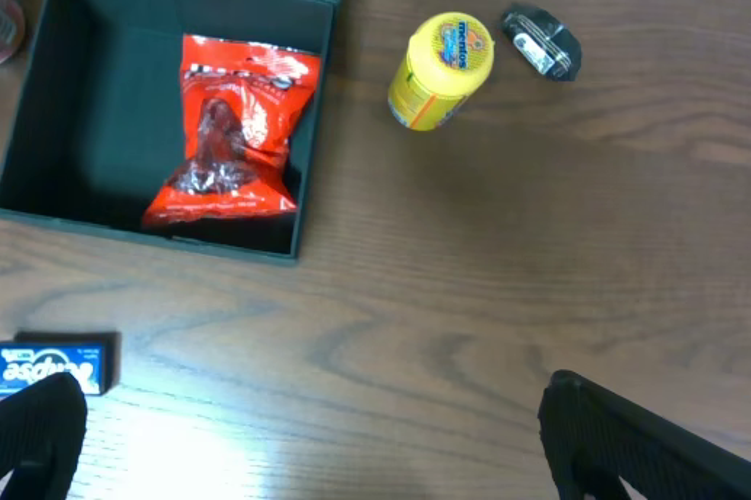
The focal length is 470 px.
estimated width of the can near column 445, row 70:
0.05 m
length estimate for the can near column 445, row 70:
0.09 m
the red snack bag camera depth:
0.35 m
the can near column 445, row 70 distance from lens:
0.31 m
